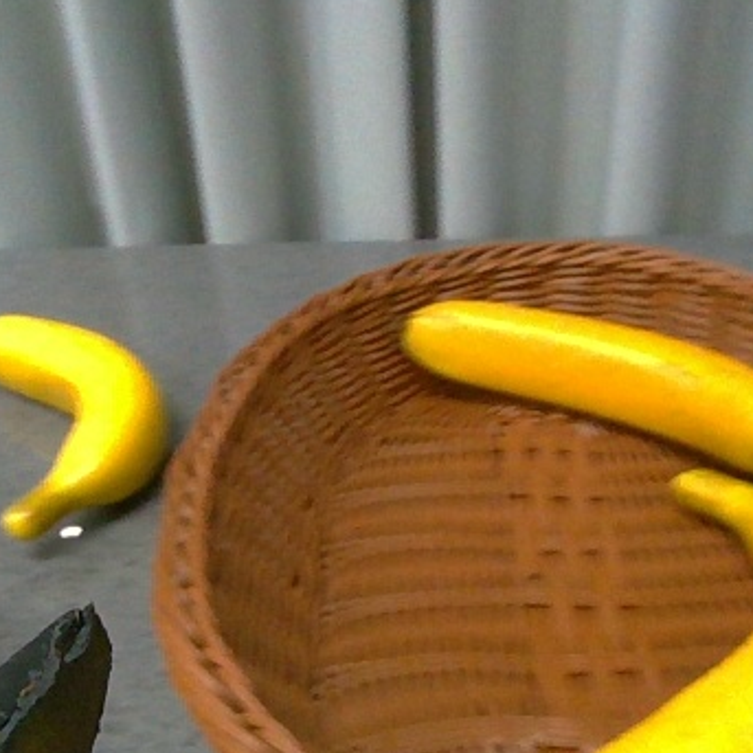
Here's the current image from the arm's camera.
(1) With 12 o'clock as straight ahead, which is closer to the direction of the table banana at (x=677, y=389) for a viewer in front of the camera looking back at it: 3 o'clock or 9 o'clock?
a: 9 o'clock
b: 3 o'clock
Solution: a
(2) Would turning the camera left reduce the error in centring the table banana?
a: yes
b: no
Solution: b
